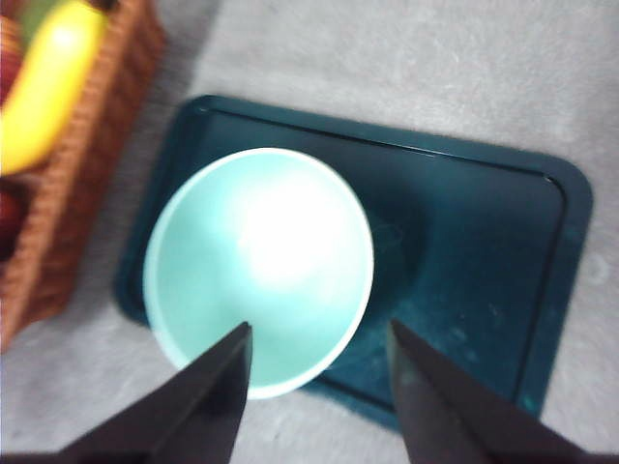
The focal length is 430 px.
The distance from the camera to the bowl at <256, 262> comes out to 0.270 metres.
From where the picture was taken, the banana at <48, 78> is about 0.278 metres away.
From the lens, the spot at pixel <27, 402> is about 0.311 metres away.
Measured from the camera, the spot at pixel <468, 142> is 0.247 metres away.
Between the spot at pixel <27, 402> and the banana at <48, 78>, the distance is 0.225 metres.
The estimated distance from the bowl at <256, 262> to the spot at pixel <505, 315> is 0.144 metres.
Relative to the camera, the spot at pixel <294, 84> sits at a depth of 0.294 metres.
